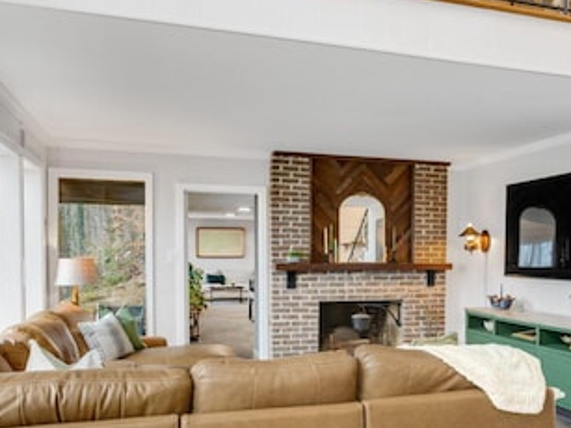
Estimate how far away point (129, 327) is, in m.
4.828
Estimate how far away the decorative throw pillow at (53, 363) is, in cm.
258.8
